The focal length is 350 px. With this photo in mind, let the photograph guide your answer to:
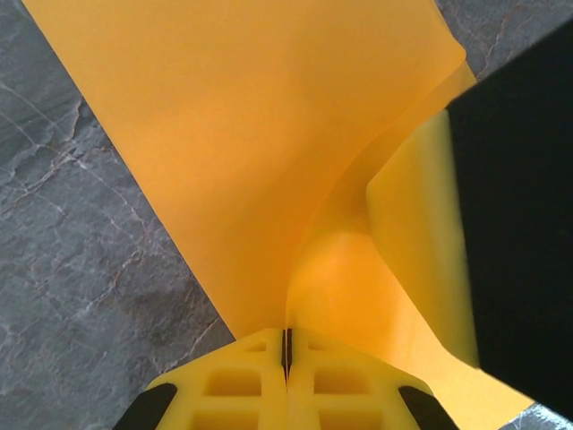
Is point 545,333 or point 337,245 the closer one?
point 545,333

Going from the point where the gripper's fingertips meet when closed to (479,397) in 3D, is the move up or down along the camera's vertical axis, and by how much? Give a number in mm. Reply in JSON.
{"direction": "down", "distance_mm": 18}

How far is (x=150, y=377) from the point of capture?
9.1 cm

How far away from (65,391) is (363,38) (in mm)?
120

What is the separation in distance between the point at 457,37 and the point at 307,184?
0.060m

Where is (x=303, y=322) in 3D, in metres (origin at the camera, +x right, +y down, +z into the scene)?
(0.006, 0.029, 0.094)

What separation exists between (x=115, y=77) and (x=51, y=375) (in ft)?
0.251

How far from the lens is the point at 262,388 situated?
63mm

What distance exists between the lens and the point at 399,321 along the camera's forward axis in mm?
96

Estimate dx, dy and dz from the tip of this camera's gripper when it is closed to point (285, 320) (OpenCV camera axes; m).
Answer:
(0.000, -0.007, 0.001)

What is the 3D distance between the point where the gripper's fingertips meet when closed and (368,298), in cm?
2.5

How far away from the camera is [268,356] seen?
0.074m

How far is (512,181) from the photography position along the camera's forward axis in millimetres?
40

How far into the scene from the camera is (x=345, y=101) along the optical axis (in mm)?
95

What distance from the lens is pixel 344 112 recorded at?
95 mm

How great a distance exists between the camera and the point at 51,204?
0.087 m

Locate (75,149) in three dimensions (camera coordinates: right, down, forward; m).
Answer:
(-0.051, -0.017, 0.087)

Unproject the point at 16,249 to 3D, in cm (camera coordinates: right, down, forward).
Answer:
(-6.5, 0.8, 8.6)

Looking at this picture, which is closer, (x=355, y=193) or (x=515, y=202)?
(x=515, y=202)

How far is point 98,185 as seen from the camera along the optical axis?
0.288 feet

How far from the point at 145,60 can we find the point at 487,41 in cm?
9.5

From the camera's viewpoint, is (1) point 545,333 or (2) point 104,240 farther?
(2) point 104,240

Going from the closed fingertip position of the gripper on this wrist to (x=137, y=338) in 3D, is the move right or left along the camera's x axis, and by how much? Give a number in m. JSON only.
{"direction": "left", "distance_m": 0.038}

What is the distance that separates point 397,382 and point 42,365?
8.5 centimetres

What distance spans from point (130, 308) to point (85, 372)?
0.064ft
